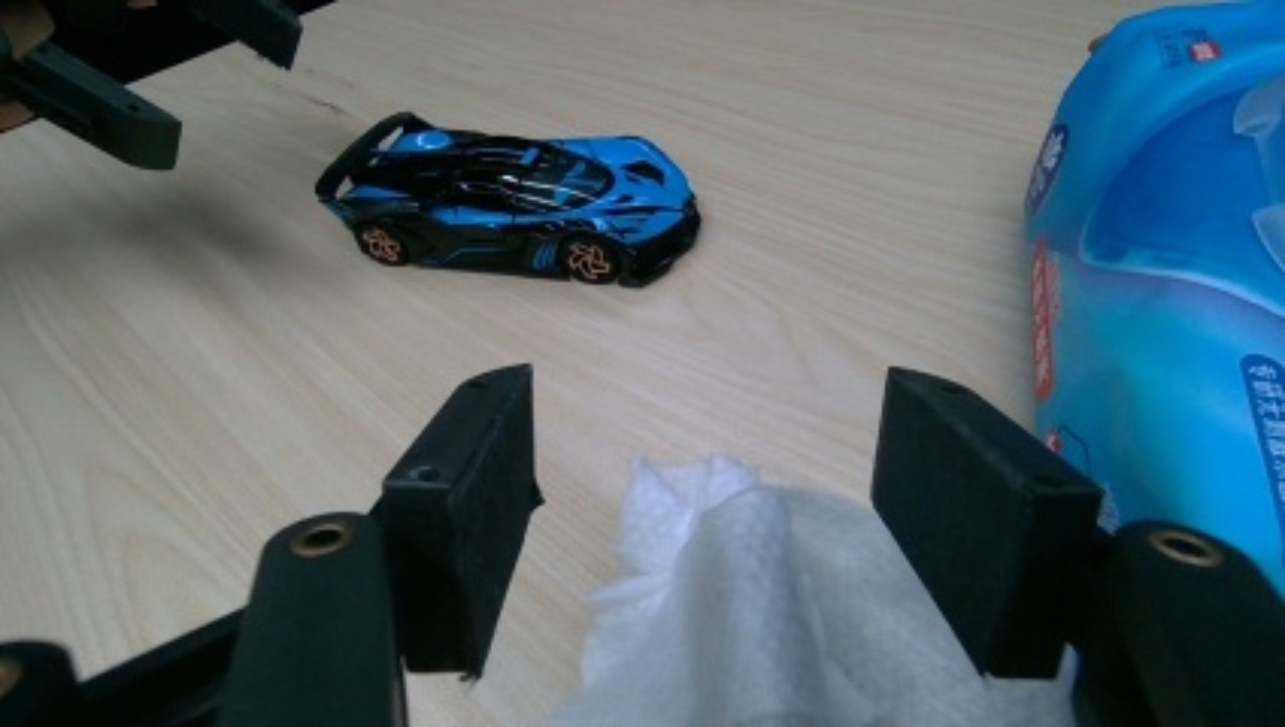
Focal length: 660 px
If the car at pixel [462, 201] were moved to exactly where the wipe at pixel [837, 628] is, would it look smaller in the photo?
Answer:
no
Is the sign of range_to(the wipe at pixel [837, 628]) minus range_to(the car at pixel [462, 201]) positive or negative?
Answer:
negative
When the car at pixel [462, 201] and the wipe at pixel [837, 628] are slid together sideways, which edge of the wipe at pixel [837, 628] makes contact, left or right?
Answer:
left
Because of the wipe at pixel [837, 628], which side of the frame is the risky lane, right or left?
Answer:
right
